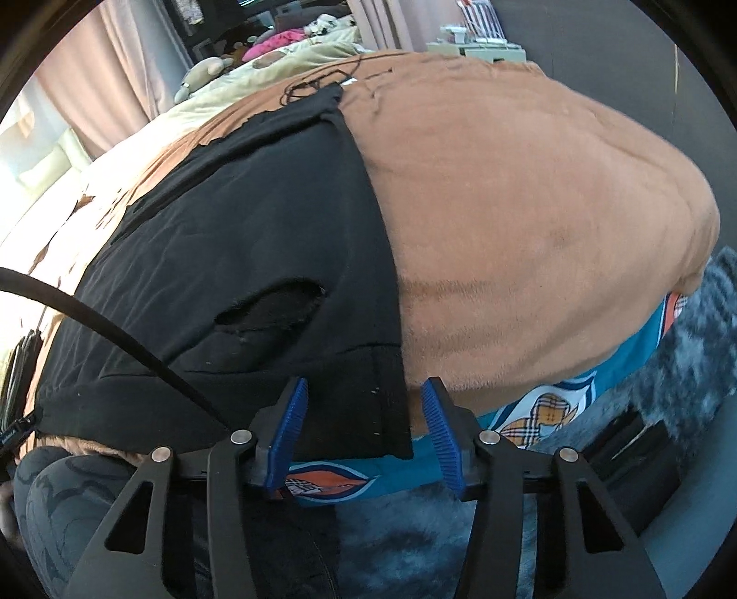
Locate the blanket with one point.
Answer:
[530,208]

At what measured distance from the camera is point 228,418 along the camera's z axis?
13.4cm

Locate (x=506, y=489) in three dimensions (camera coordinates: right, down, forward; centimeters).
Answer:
(3.3, 4.2, 5.4)

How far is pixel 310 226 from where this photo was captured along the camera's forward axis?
17.4cm

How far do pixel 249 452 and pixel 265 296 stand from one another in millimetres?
99

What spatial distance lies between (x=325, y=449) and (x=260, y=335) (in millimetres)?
67

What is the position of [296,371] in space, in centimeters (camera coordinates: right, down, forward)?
(-3.4, 2.8, 13.5)

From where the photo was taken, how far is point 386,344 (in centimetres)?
13.3

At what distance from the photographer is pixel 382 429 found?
12.5 centimetres

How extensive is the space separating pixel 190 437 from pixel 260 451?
0.355 feet

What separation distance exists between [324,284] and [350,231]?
38 mm

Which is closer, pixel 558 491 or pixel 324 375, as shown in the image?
pixel 558 491

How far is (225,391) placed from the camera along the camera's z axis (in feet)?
0.448

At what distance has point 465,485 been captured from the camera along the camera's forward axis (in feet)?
0.200

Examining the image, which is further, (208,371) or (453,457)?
(208,371)

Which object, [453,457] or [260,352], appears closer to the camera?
[453,457]

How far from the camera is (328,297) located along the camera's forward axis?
0.145 meters

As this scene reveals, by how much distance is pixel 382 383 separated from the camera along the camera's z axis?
0.421 ft

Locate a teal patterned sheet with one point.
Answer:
(553, 406)
